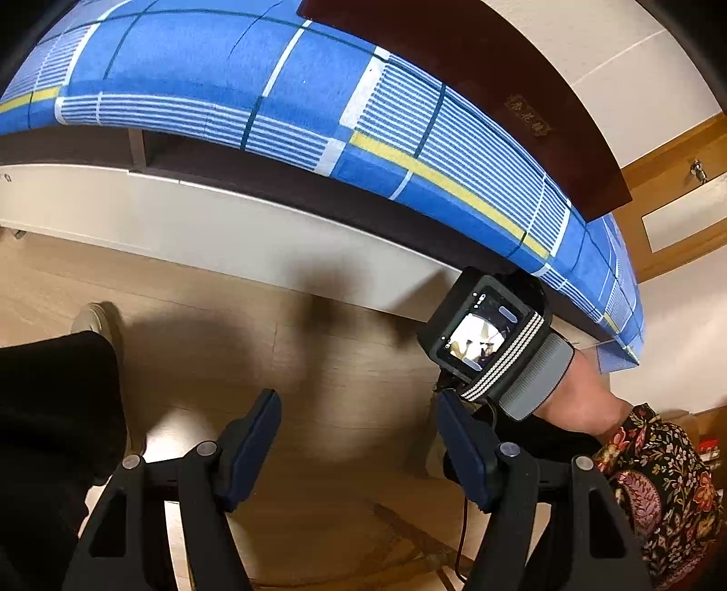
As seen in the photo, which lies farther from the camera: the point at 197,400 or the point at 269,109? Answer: The point at 197,400
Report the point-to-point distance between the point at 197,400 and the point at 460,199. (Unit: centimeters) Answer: 43.8 cm
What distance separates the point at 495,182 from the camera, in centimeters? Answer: 14.6 cm
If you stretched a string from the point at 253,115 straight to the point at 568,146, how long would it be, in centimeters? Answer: 19.5 cm
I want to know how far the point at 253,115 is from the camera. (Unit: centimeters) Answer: 10.2 cm
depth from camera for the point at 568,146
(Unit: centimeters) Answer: 12.4 cm
